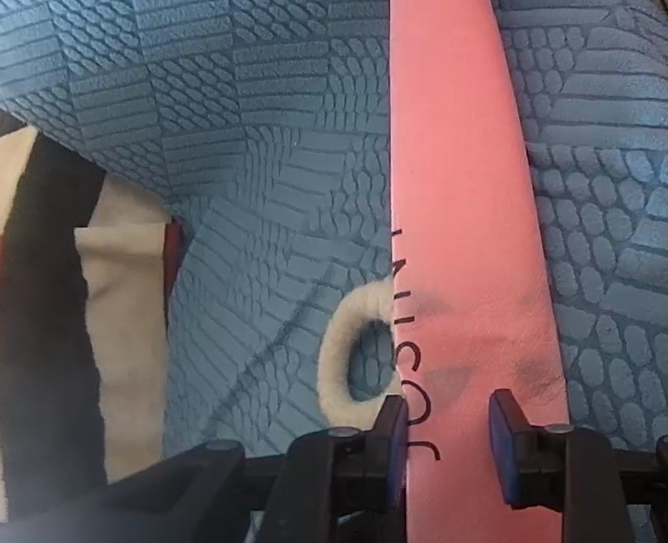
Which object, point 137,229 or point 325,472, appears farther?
point 137,229

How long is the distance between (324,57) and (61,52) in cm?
18.1

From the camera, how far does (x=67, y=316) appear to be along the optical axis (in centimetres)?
35.4

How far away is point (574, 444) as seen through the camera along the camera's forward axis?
86 millimetres

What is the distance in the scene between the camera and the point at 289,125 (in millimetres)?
358

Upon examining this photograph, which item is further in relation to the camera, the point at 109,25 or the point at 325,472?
the point at 109,25

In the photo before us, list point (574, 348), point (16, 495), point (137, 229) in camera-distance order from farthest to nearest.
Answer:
point (137, 229) → point (16, 495) → point (574, 348)

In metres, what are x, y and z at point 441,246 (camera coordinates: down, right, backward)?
(-0.008, 0.032, -0.163)

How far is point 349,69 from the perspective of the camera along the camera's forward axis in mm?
317

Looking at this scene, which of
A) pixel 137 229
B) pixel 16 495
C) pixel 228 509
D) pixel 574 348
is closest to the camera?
pixel 228 509

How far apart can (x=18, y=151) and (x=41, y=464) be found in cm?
22.9

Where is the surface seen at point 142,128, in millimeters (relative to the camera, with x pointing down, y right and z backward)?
(-102, -142, -373)

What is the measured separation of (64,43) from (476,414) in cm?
34.1

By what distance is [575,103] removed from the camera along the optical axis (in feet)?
0.607

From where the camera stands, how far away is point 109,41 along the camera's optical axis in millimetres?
314

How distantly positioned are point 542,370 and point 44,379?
314 millimetres

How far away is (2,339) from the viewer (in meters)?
0.310

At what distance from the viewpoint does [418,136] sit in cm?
18.1

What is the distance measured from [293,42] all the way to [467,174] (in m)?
0.198

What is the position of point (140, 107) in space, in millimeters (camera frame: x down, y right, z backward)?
(-114, -140, -357)

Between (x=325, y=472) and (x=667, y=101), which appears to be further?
(x=667, y=101)

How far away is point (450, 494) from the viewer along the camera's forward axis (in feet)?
0.412

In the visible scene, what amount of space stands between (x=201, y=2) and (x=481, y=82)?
20.1 centimetres
